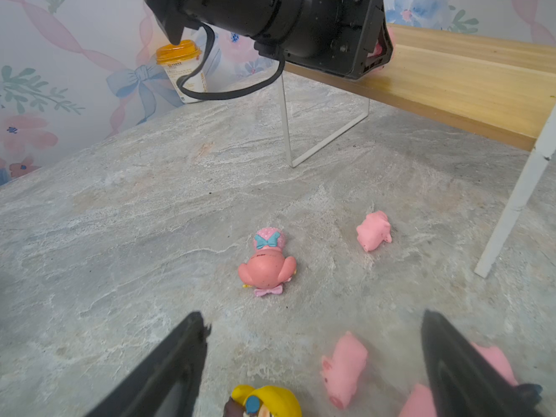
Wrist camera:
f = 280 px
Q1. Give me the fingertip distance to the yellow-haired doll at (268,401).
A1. 0.152 m

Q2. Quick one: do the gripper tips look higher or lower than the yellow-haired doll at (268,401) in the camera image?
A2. higher

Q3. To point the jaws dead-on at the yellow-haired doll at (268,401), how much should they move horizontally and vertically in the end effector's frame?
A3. 0.036 m left and 0.140 m down

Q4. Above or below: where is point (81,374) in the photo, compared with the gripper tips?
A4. below

